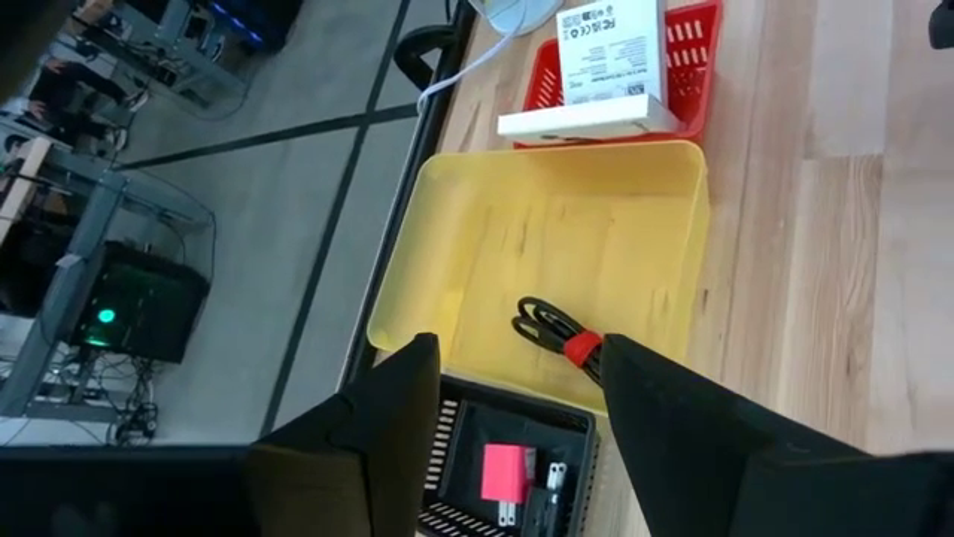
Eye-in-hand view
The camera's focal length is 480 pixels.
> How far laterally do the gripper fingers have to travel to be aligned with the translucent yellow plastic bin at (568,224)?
right by 6.6 centimeters
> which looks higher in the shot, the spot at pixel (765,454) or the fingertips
the fingertips
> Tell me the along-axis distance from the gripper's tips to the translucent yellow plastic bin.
31.8 centimeters
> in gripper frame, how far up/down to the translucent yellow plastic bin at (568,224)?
down by 4.9 centimeters
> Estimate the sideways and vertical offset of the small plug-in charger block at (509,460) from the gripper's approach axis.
right by 1.0 centimeters / down by 19.3 centimeters
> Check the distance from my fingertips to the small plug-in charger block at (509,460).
26.9 centimeters
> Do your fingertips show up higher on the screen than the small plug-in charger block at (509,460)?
yes
